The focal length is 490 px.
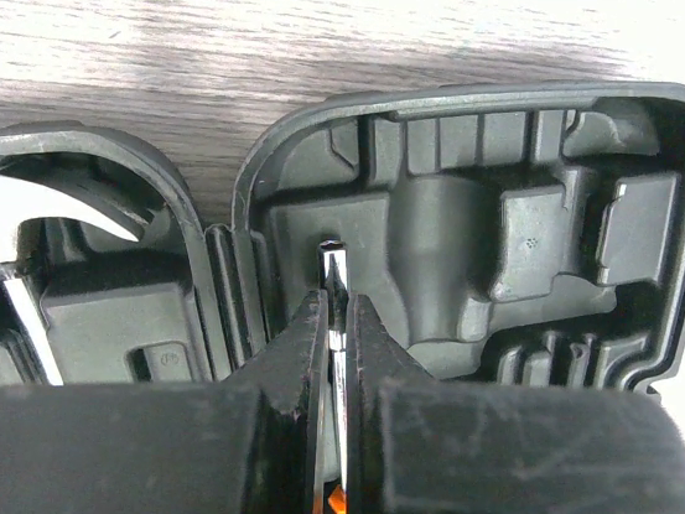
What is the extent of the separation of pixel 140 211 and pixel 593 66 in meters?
0.145

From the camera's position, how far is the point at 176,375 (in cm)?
14.3

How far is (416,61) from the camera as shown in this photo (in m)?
0.142

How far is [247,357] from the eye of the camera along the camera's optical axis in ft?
0.481

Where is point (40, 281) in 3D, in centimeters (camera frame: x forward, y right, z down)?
(13.3, -8.4, 0.7)

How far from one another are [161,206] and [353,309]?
62 millimetres

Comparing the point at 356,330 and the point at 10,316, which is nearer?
the point at 356,330

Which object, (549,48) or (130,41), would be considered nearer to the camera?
(130,41)

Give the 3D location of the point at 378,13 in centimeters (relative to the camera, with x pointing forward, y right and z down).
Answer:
(13.4, 1.0, -6.8)

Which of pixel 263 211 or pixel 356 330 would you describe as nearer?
pixel 356 330

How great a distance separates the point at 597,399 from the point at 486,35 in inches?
5.28

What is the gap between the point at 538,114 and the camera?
0.138 m

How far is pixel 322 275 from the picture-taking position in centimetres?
14.1

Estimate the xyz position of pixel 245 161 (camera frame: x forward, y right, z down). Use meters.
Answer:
(0.127, -0.025, -0.025)

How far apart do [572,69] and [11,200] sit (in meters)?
0.165

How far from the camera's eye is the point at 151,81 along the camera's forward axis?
0.132 metres

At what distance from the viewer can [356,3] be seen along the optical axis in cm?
13.2

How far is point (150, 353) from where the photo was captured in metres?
0.139

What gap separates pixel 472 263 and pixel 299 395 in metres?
0.095

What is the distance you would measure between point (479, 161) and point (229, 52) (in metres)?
0.078

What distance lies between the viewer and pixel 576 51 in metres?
0.149
